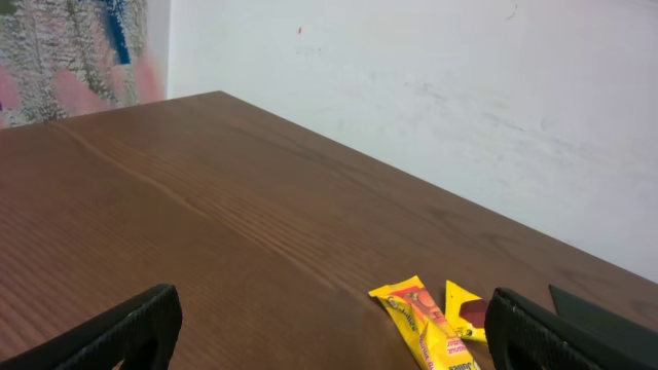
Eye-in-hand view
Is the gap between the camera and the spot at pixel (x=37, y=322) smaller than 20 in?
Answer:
yep
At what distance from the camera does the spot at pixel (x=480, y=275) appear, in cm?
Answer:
42.1 cm
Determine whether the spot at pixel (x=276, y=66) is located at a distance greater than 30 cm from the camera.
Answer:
yep
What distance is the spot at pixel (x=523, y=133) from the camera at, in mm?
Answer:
556 mm
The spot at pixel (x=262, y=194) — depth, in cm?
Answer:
44.8 cm
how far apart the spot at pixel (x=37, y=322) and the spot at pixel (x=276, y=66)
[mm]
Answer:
605 mm
